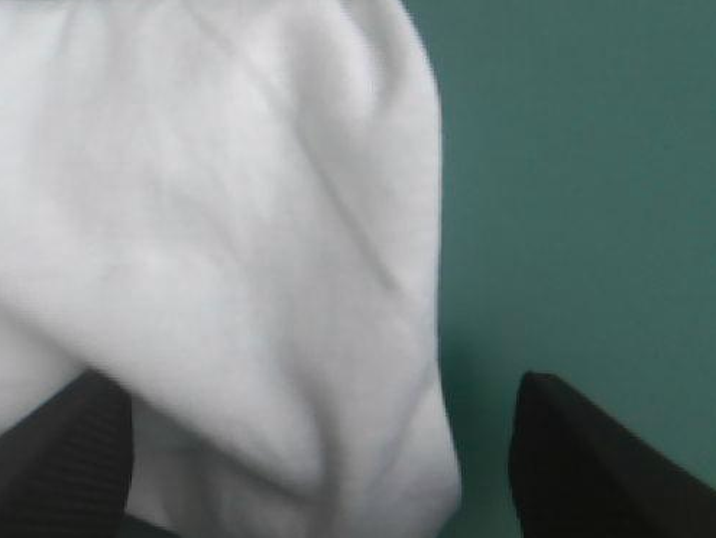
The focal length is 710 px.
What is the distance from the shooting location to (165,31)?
12.6 cm

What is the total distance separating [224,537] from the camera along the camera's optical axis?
13.2cm

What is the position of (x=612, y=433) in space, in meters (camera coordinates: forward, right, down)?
(0.101, 0.034, 0.022)

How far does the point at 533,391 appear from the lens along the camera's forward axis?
4.52 inches

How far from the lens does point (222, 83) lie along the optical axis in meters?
0.122

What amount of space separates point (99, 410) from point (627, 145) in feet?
0.383

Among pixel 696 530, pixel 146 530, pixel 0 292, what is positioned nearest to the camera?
pixel 696 530

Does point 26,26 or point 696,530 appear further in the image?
point 26,26

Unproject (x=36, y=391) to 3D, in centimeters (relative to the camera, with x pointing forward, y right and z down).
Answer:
(12.0, -5.4, 2.1)

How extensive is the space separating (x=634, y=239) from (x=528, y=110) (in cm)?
3.5

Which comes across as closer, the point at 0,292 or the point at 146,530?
the point at 0,292

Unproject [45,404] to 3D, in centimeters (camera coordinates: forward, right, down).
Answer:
(10.1, -4.4, 1.9)

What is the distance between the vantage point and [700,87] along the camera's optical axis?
0.512 feet

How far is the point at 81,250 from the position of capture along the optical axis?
0.375 ft

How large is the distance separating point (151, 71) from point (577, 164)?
89 mm

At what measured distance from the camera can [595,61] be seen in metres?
0.154

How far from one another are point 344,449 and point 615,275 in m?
0.072

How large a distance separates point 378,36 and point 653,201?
70 millimetres

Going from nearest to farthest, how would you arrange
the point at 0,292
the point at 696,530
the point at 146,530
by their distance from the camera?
1. the point at 696,530
2. the point at 0,292
3. the point at 146,530

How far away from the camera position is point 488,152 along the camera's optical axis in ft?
0.498

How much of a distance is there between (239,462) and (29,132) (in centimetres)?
6.6

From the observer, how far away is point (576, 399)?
0.111m

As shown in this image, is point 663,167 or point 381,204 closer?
point 381,204
